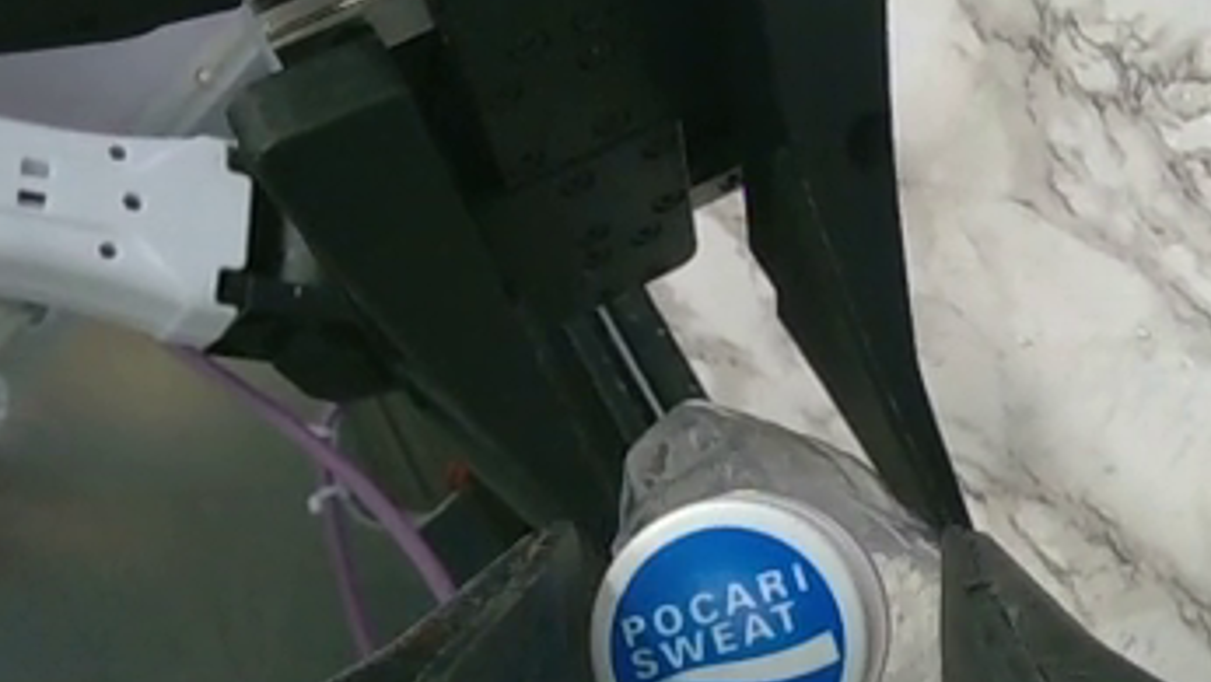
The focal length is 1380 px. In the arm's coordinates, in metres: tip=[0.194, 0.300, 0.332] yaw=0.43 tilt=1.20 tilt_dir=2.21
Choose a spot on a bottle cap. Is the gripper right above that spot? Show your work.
Bottle cap: at (740, 634)
Going straight down, the gripper lands at: (755, 560)
Offset right in the picture ≈ 0.003 m
Offset up in the picture ≈ -0.009 m
Picture right, in the arm's axes = (cos(yaw), sin(yaw)) = (cos(0.43), sin(0.43)) = (0.909, 0.417)
Picture up, in the arm's axes = (-sin(yaw), cos(yaw)) = (-0.417, 0.909)
Move = offset right * picture right + offset up * picture up = 0.003 * (0.909, 0.417) + (-0.009) * (-0.417, 0.909) = (0.006, -0.007) m
Goal = tip + move = (0.194, 0.300) + (0.006, -0.007) = (0.200, 0.293) m
Distance to move = sqrt(0.006^2 + (-0.007)^2) = 0.009 m
Lined up (within 0.02 m)? 0.009 < 0.02, so yes
